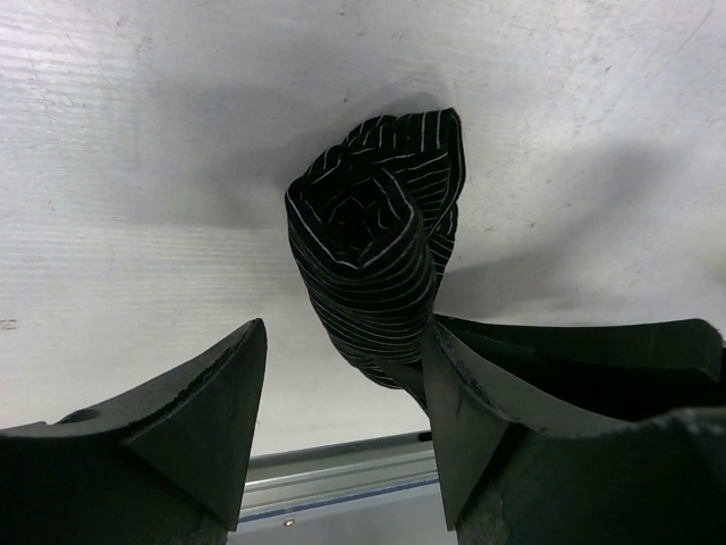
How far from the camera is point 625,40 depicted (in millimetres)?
167

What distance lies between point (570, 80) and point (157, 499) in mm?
189

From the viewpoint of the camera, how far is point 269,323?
21.7cm

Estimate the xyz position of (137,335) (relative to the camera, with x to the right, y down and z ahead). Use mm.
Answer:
(-100, 26, 198)

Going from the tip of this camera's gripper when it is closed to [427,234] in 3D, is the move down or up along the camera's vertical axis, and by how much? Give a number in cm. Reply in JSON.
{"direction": "up", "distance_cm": 3.5}

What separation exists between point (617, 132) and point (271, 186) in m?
0.154

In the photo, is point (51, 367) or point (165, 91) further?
point (51, 367)

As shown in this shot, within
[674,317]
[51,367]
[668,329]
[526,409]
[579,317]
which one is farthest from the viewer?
[674,317]

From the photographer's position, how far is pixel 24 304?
0.171 m

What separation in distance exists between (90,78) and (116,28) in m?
0.017

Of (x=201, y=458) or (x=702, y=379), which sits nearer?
(x=201, y=458)

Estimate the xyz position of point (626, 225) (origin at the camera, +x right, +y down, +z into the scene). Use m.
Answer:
(0.147, -0.029, 0.245)

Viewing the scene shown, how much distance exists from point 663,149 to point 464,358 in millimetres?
180

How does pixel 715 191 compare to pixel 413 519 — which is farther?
pixel 413 519

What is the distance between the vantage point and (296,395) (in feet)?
0.871

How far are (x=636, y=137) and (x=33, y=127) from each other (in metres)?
0.236

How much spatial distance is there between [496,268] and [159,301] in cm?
16.6

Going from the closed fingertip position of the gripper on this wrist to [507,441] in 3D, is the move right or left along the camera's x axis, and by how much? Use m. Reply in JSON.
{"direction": "right", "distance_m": 0.026}

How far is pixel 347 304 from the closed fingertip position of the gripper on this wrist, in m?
0.010

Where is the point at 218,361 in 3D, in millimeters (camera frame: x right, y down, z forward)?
(-34, 20, 105)

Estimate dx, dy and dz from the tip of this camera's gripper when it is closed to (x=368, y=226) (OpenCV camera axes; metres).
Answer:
(0.008, -0.035, 0.010)

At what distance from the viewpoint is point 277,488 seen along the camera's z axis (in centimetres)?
34.8

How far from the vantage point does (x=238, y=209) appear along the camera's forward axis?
0.557 feet

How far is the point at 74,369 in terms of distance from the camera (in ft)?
0.660

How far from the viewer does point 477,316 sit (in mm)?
263

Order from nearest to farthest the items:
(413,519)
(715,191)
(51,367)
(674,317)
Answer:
(51,367), (715,191), (674,317), (413,519)

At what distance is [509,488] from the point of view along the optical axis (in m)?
0.063
